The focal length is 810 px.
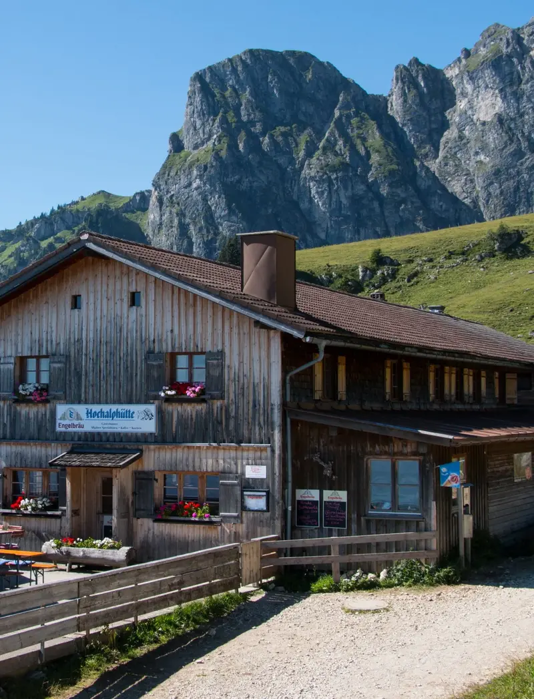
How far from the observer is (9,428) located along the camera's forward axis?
64.5ft

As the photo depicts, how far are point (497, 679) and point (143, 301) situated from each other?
11.3 meters

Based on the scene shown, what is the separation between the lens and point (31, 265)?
18.8 metres

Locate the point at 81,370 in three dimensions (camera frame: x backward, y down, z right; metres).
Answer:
(-18.84, 0.48, -4.31)

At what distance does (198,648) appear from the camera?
11.6 meters

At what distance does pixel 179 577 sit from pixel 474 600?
4.97 metres

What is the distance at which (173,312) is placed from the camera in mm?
17734

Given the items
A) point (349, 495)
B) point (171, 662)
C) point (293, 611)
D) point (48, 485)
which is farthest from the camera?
point (48, 485)

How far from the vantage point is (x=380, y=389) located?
19.6 meters

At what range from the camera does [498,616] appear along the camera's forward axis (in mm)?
12547

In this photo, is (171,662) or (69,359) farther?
(69,359)

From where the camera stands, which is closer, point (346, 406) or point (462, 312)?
point (346, 406)

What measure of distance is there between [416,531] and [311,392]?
11.9 ft

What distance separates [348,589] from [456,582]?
2.00 metres

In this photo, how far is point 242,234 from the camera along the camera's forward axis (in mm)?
18328

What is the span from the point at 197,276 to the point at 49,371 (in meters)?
4.42

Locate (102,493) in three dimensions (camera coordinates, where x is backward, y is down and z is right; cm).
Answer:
(-1891, 335, -383)

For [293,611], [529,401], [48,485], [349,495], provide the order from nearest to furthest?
[293,611] < [349,495] < [48,485] < [529,401]

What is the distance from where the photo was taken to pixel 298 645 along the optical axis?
11570 mm

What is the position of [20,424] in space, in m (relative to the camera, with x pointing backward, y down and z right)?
(-19.50, 1.81, -5.92)

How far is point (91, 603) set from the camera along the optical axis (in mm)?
11102

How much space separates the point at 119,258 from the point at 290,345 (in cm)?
423
